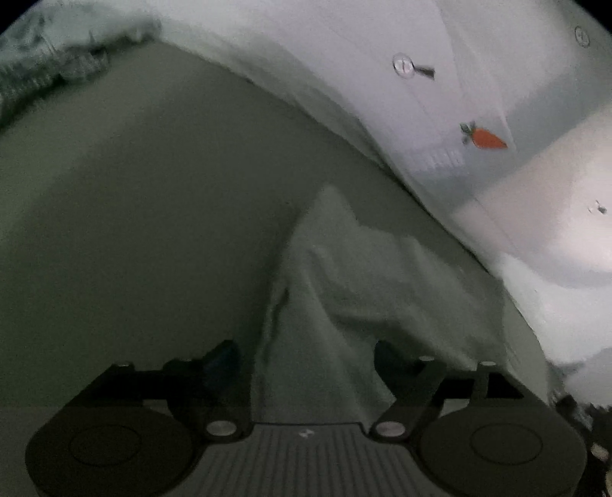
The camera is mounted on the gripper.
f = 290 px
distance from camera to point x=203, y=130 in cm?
~24.9 cm
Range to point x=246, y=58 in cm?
~32.5 cm
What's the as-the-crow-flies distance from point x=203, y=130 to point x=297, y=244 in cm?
~15.8 cm
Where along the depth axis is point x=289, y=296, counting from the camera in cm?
~20.2 cm
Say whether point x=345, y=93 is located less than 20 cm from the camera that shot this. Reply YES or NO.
NO
